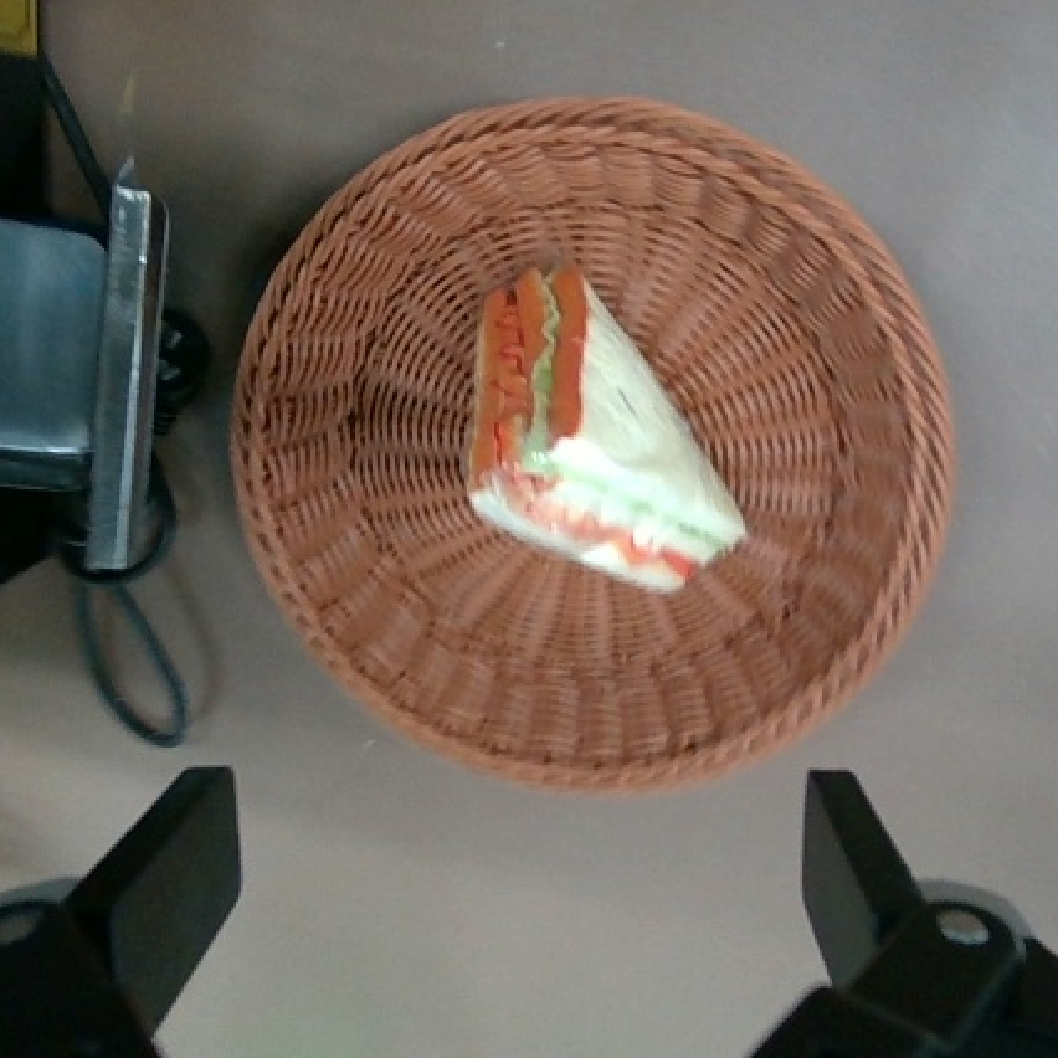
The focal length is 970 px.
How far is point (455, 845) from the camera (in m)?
0.514
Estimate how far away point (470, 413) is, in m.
0.421
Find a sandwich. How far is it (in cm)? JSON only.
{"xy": [592, 440], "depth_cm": 31.0}
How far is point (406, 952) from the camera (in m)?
0.538
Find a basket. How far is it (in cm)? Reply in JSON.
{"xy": [843, 363], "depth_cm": 39.8}
